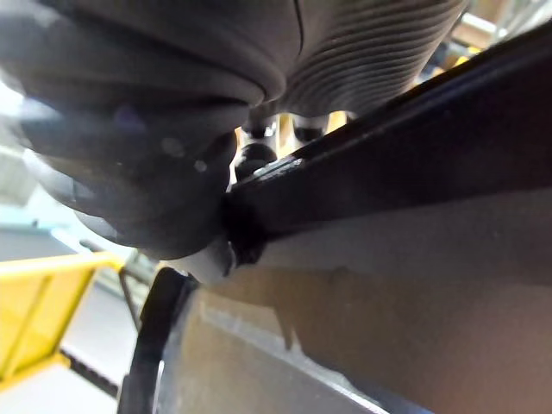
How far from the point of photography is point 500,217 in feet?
0.186

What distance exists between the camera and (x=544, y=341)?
49mm

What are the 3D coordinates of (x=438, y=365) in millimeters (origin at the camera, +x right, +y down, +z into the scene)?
(62, 54, 96)

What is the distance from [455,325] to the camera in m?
0.062

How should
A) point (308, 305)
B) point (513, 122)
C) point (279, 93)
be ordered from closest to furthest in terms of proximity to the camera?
point (513, 122)
point (279, 93)
point (308, 305)

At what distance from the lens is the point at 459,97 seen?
54 mm

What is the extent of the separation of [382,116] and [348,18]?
22 millimetres

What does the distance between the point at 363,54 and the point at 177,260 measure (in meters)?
0.081

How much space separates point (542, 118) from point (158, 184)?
0.077m

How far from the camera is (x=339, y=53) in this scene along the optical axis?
0.067m

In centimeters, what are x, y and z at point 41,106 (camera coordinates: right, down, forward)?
(-3.8, -1.8, 4.3)

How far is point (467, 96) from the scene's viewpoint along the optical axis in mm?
53

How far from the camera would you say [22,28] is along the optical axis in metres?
0.033

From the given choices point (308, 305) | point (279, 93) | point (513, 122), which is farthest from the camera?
point (308, 305)

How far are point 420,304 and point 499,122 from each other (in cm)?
7.1

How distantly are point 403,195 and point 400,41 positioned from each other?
0.038 m

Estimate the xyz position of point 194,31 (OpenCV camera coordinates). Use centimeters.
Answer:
(-1.2, -3.0, 4.1)

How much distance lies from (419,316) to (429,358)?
1.6 centimetres

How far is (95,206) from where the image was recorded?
0.204ft

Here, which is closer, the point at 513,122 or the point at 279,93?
the point at 513,122

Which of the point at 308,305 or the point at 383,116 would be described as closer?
the point at 383,116

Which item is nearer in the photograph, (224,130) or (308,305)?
(224,130)

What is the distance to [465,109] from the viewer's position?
0.054 m
